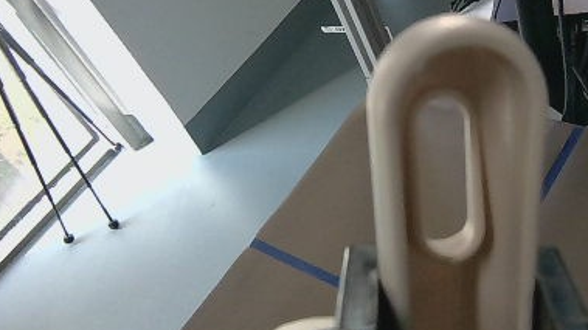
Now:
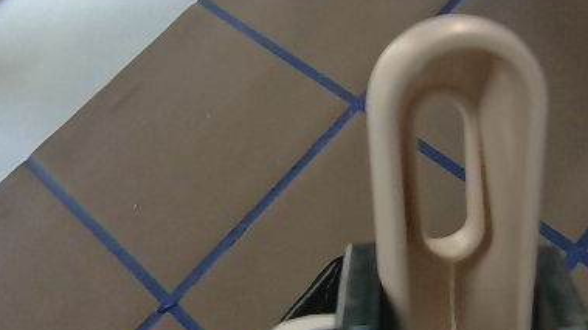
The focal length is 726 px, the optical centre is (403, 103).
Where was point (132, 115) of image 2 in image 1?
out of view
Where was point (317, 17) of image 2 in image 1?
hidden
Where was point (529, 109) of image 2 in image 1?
moved
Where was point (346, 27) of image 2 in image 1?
hidden
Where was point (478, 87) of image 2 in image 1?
moved
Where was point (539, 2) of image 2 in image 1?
out of view
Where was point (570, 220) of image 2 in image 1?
out of view
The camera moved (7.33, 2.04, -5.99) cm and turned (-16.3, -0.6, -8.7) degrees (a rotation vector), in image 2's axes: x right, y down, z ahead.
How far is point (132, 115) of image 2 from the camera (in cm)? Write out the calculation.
Match in image 1: out of view, so can't triangulate
Estimated depth ≈ 71.0 cm
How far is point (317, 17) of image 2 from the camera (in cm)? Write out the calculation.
Match in image 1: hidden, so can't triangulate
Estimated depth ≈ 72.1 cm
